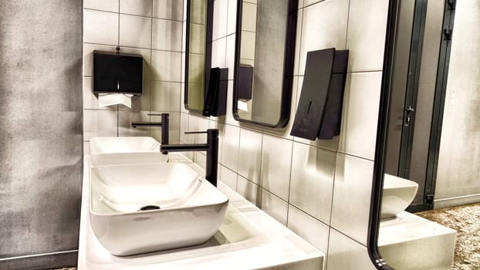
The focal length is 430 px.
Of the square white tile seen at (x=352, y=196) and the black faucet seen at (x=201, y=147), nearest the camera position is the square white tile.
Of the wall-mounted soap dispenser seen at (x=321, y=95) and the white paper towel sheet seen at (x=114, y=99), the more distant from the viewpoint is the white paper towel sheet.
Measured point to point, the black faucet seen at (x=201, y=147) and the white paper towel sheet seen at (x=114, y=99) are three feet apart.
